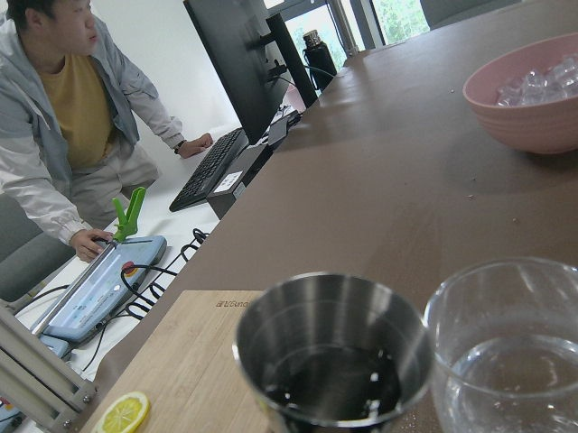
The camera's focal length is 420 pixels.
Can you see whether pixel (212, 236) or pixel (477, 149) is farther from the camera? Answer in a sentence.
Between pixel (477, 149) and pixel (212, 236), the one that lies farther from the camera is pixel (212, 236).
